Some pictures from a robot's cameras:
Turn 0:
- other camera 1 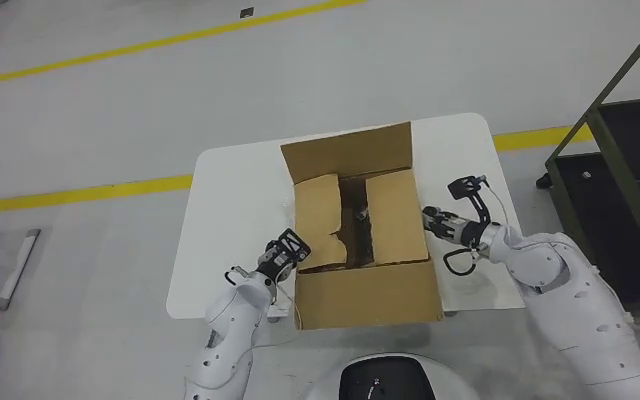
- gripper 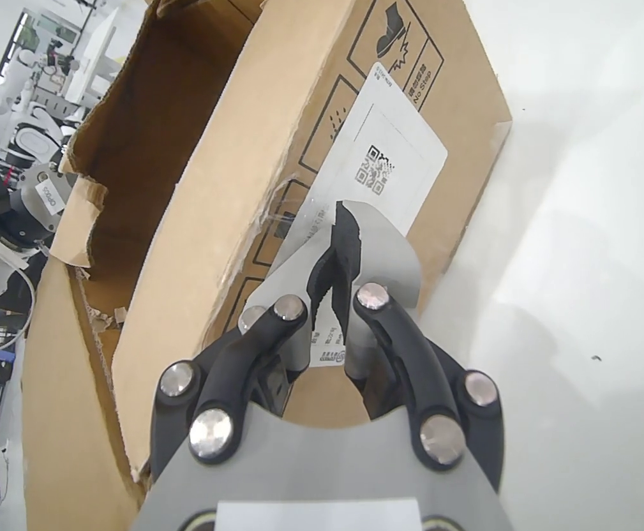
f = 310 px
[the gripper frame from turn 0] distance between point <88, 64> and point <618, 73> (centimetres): 239.7
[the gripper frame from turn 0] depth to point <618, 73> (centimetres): 15.2
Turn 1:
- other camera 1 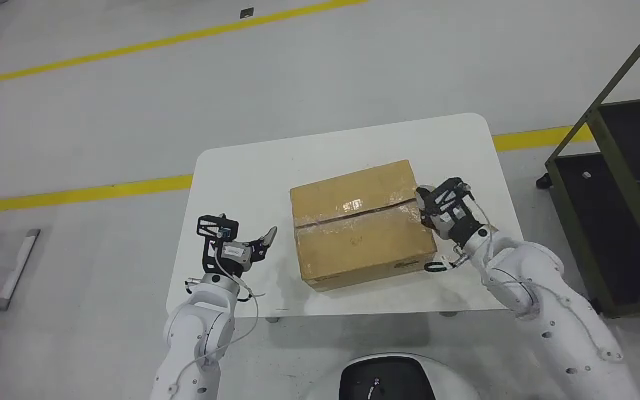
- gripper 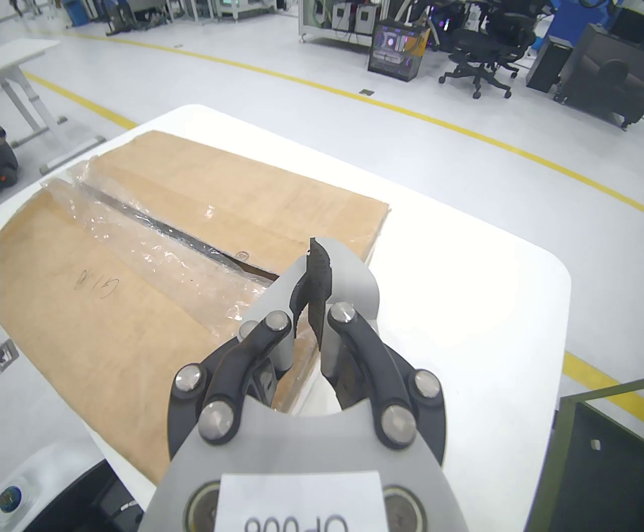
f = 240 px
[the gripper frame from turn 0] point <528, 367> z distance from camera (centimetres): 17.4
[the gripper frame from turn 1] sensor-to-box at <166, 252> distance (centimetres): 18.5
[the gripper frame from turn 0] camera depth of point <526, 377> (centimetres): 17.4
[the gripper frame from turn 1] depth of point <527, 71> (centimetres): 267.4
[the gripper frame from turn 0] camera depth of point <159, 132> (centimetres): 30.6
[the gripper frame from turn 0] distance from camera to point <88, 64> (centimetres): 163.8
